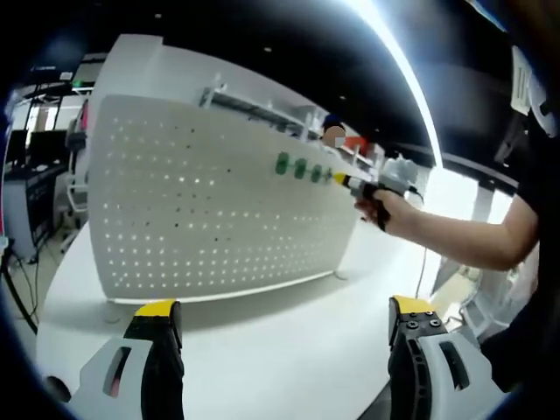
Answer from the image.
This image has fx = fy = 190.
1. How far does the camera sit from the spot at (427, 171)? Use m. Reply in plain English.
Around 4.13 metres.
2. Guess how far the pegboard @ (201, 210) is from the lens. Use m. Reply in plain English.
The camera is 0.29 metres from the pegboard @ (201, 210).
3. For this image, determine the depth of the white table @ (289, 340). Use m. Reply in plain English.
0.31 metres, roughly.
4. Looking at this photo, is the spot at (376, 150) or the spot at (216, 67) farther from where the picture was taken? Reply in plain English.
The spot at (376, 150) is further.
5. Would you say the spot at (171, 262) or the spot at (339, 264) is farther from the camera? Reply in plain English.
That would be the spot at (339, 264).
